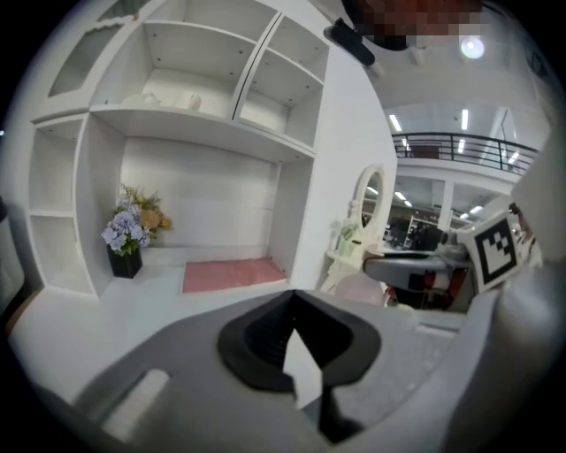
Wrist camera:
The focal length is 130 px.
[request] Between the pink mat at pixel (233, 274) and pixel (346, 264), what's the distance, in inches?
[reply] approximately 33in
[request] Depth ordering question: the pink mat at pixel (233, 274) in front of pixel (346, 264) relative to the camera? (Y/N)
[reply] Y
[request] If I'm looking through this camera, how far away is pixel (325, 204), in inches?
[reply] approximately 38in
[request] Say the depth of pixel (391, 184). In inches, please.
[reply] approximately 70in
